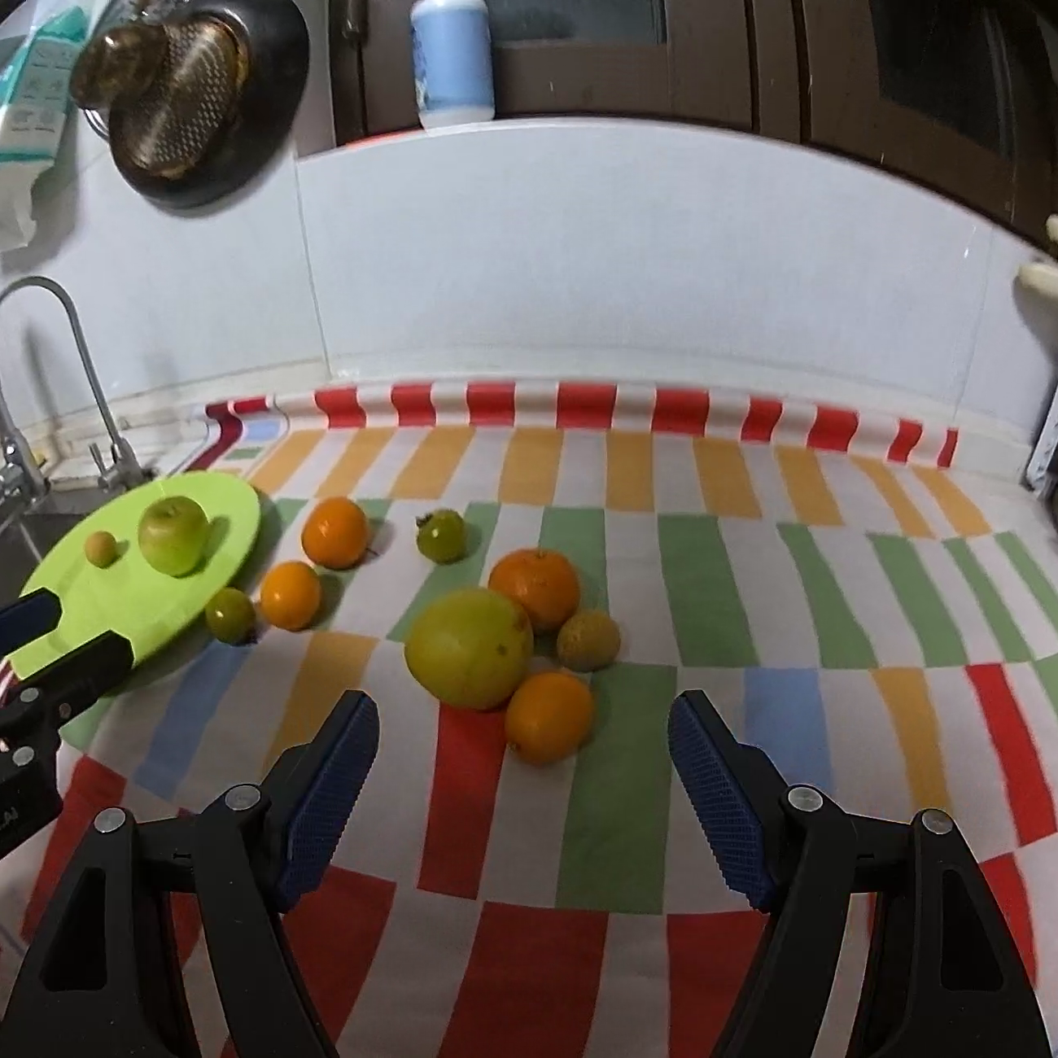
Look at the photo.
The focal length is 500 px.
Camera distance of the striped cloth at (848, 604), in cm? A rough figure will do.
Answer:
Maybe 23 centimetres.
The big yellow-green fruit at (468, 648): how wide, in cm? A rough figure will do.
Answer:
I'd put it at 5 centimetres.
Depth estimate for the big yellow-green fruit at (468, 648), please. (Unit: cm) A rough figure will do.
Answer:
Estimated at 18 centimetres.
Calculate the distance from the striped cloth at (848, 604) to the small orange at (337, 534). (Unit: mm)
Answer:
My estimate is 281 millimetres.
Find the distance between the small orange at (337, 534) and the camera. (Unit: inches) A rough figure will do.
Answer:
Roughly 10 inches from the viewpoint.
